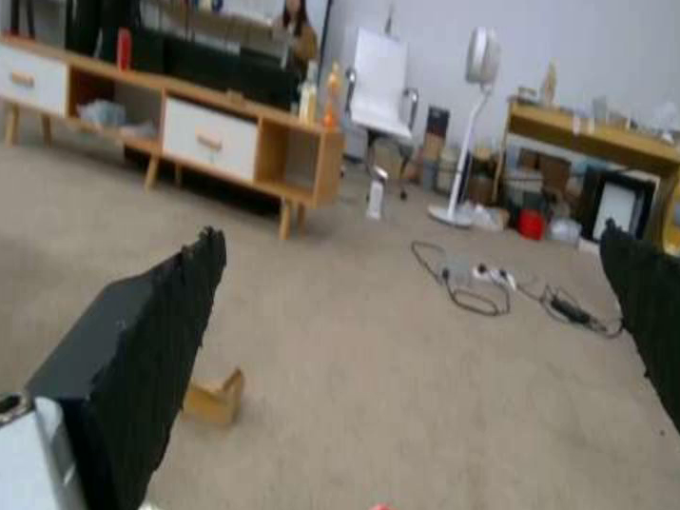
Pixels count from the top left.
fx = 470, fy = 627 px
**Pixel (x=648, y=209) — depth, in m? Answer in JSON.**
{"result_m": 3.50}

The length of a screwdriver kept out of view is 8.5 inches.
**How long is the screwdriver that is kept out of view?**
The screwdriver is 8.5 inches long.

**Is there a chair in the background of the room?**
Yes, there is a chair near the back wall.

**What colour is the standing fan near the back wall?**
The standing fan is white.

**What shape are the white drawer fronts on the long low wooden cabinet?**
The white drawer fronts are rectangular.

**Find the distance between pixel (x=163, y=106) and the camera. I need it in m. Answer in JSON.**
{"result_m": 2.13}

